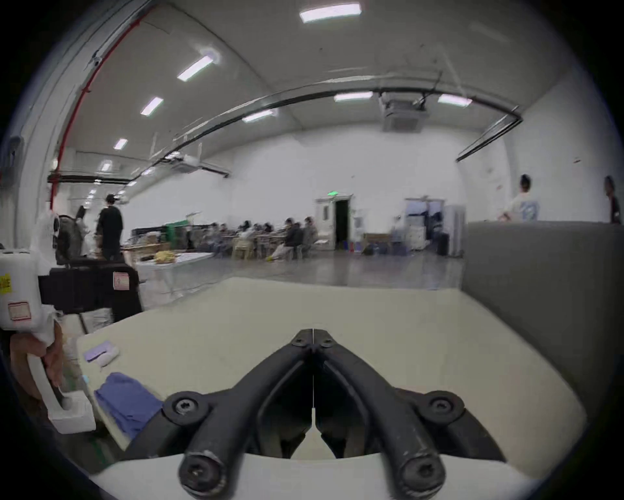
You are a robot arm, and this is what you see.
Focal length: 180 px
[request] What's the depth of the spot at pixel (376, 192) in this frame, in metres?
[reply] Roughly 6.571 metres
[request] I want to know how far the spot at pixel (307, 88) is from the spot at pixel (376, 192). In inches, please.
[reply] Roughly 174.2 inches
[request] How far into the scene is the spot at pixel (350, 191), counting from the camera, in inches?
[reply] Roughly 269.5 inches
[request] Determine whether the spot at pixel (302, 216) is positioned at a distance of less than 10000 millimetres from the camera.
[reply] Yes
